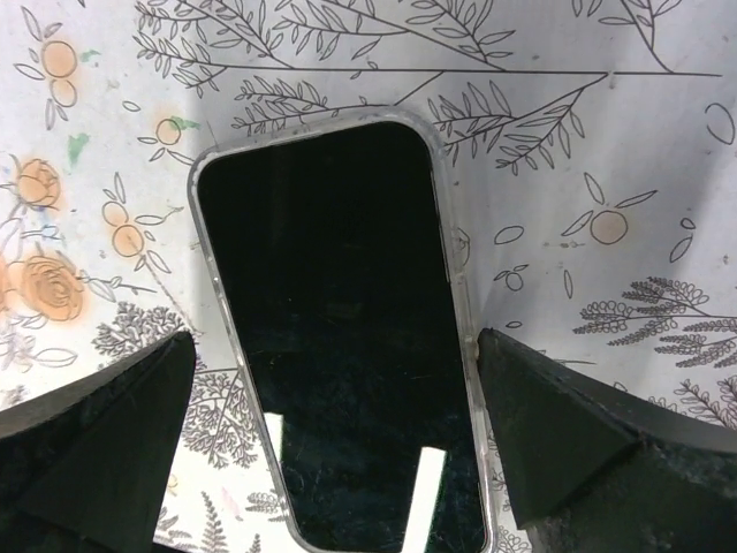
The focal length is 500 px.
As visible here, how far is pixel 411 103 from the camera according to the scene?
5.40 inches

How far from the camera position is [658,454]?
0.224 ft

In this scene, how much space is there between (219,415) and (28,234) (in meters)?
0.098

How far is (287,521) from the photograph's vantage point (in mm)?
194

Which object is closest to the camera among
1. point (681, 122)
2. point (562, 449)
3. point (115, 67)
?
point (562, 449)

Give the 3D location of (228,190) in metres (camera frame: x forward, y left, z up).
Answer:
(0.151, 0.043, 0.026)

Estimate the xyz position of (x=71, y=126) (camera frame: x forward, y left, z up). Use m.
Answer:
(0.159, 0.098, 0.050)

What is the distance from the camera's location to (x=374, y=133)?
0.137 metres

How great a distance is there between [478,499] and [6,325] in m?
0.195

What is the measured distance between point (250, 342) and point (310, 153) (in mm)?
68

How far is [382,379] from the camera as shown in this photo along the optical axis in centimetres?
16.1

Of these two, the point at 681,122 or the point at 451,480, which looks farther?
the point at 451,480

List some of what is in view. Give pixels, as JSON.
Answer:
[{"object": "clear case", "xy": [340, 334]}]

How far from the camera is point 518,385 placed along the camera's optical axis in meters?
0.119

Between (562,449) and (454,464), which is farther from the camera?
(454,464)

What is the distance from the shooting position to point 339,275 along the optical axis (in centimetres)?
15.3

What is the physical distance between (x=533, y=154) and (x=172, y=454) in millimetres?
125

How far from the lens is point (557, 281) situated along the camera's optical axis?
0.144m
